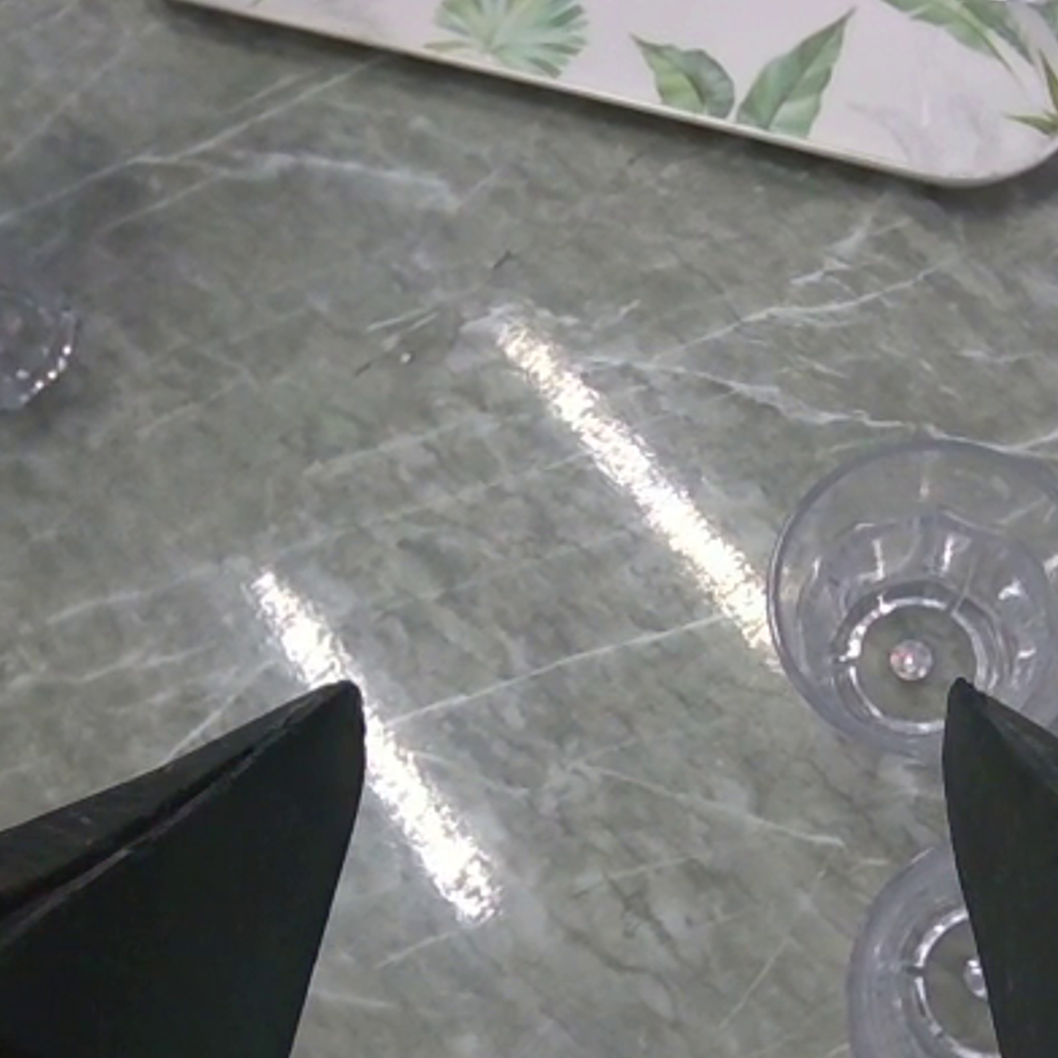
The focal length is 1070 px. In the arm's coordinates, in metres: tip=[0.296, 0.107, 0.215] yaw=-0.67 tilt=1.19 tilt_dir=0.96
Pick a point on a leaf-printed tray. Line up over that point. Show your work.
Leaf-printed tray: pixel (692, 36)
Spot straight below the gripper: (769, 833)
Error right in the image: about -0.023 m
Error up in the image: about 0.316 m
Image right, in the arm's axes = (cos(yaw), sin(yaw)) = (cos(-0.67), sin(-0.67)) = (0.784, -0.621)
Image up, in the arm's axes = (-sin(yaw), cos(yaw)) = (0.621, 0.784)
Move = error right * image right + error up * image up = -0.023 * (0.784, -0.621) + 0.316 * (0.621, 0.784) = (0.178, 0.262) m
New position = tip + move = (0.296, 0.107) + (0.178, 0.262) = (0.474, 0.369) m
Length of the move = sqrt(0.178^2 + 0.262^2) = 0.317 m
Already lined up (within 0.02 m)? 0.317 >= 0.02, so no
